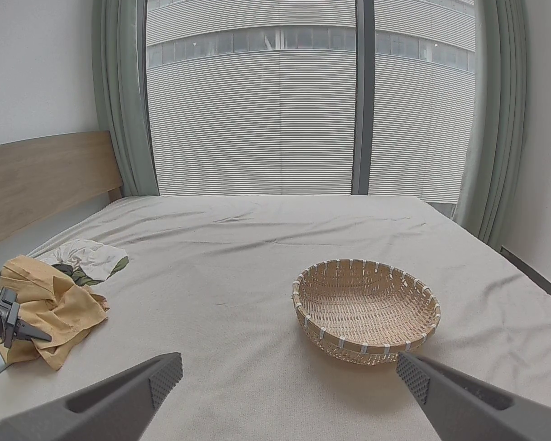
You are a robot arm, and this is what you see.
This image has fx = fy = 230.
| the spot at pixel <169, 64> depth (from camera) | 1344 mm |
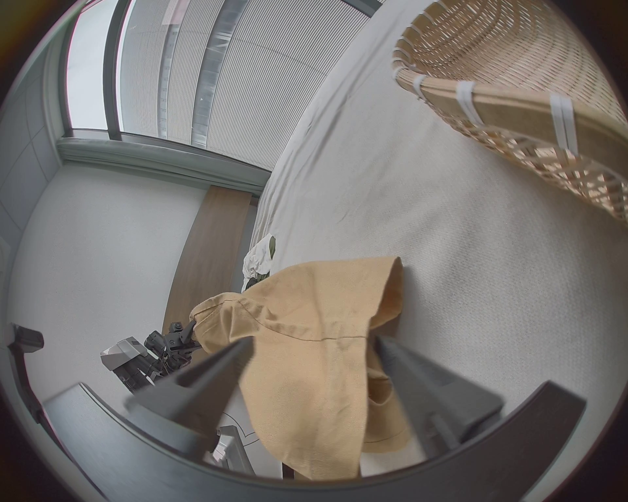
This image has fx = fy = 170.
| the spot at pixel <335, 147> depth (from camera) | 323 mm |
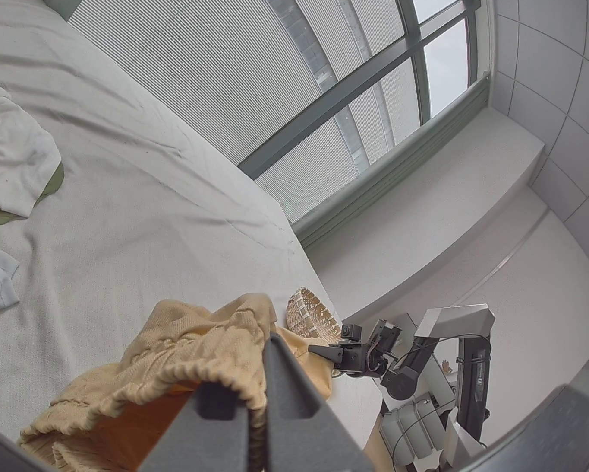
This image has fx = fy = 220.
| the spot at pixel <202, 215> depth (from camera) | 551 mm |
